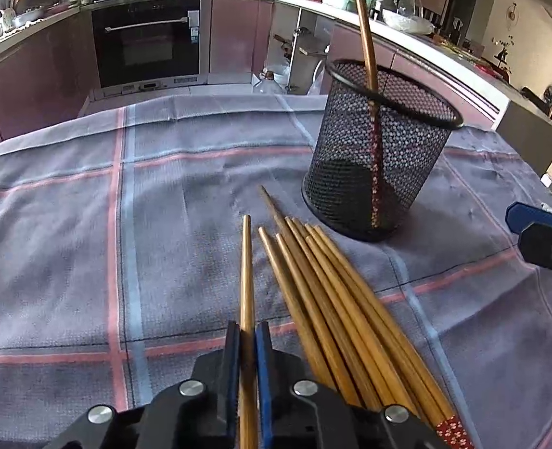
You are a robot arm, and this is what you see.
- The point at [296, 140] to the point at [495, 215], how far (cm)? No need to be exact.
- Around 23 cm
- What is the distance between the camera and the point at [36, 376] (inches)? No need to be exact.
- Around 4 in
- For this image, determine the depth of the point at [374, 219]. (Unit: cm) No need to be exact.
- Around 19 cm
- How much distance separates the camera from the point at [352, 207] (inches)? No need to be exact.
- Around 7 in
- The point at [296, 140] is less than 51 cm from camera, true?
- Yes
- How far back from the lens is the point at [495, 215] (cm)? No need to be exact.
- Around 26 cm
